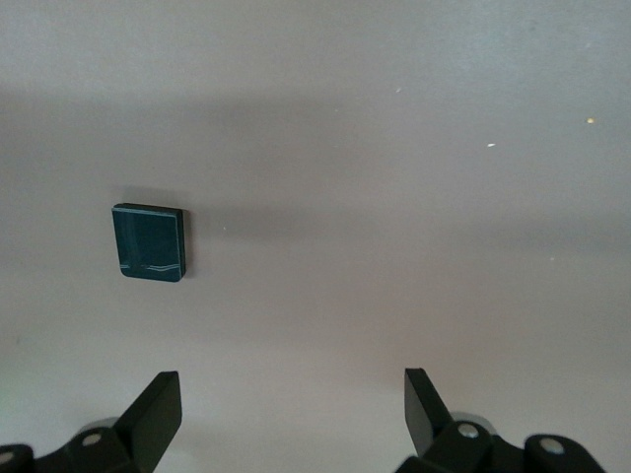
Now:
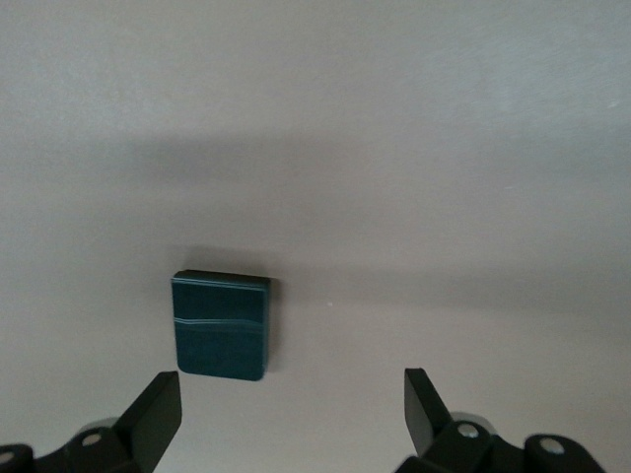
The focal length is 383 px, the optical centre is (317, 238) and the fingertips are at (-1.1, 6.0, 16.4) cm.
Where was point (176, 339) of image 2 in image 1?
[118, 252]
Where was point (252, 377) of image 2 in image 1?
[173, 279]
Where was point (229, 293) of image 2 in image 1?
[153, 219]
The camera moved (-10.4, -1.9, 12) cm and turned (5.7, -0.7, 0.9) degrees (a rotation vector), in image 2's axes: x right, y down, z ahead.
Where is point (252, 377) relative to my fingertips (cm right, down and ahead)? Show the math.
In image 1: (173, 279)
Lens distortion: small
With the camera's turn undone = (173, 279) rotated by (-5.7, 0.7, -0.9) degrees = (177, 320)
Disparity in x = 177 - 252 = -75 px
Pixels from centre = 177 - 317 = -140 px
Depth = (focal length · move right - pixels from centre · move ahead) / disparity = (383 · (-10.4) - (-140) · 12) / (-75) = (-3983.2 - (-1680)) / (-75) = -2303.2 / (-75) = 30.7 cm
Right of the camera ≈ -5.2 cm
Down from the camera ≈ 11.3 cm
Offset = (right, down, depth) - fingertips = (-5.2, 11.3, 30.7) - (-1.1, 6.0, 16.4) = (-4.1, 5.3, 14.3) cm
Between the fingers? no
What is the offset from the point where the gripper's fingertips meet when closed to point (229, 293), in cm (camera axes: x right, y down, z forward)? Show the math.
In image 1: (153, 219)
Lens distortion: small
With the camera's turn undone = (153, 219) rotated by (-5.7, 0.7, -0.9) degrees = (158, 260)
Disparity in x = 158 - 229 = -71 px
Pixels from centre = 158 - 317 = -159 px
Depth = (focal length · move right - pixels from centre · move ahead) / disparity = (383 · (-10.4) - (-159) · 12) / (-71) = (-3983.2 - (-1908)) / (-71) = -2075.2 / (-71) = 29.2 cm
Right of the camera = (x - centre x) · depth / focal length = (229 - 317) · 29.2 / 383 = -6.7 cm
Down from the camera = (y - centre y) · depth / focal length = (293 - 238) · 29.2 / 383 = 4.2 cm
Offset = (right, down, depth) - fingertips = (-6.7, 4.2, 29.2) - (-1.1, 6.0, 16.4) = (-5.6, -1.8, 12.8) cm
Between the fingers? no
